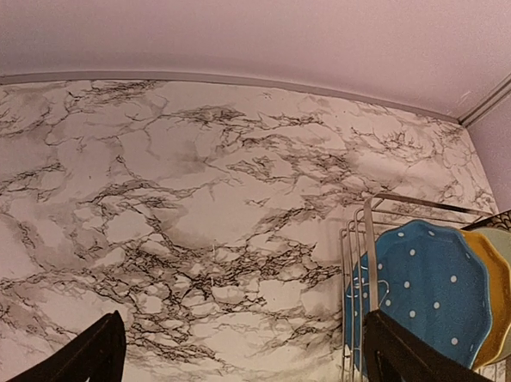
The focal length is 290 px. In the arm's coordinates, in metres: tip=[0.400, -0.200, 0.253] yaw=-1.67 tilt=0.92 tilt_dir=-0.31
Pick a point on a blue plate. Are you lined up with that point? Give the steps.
Blue plate: at (431, 278)
Going straight down, the gripper lands at: (188, 323)
Error right in the image ≈ 0.236 m
Error up in the image ≈ 0.026 m
Image right, in the arm's axes = (cos(yaw), sin(yaw)) = (cos(-1.67), sin(-1.67)) = (-0.099, -0.995)
Image up, in the arm's axes = (-sin(yaw), cos(yaw)) = (0.995, -0.099)
Move = error right × image right + error up × image up = 0.236 × (-0.099, -0.995) + 0.026 × (0.995, -0.099) = (0.003, -0.237) m
New position = tip + move = (0.400, -0.200) + (0.003, -0.237) = (0.403, -0.437) m
Distance to move = √(0.003² + (-0.237)²) = 0.237 m
Lined up (within 0.02 m)? 0.237 ≥ 0.02, so no
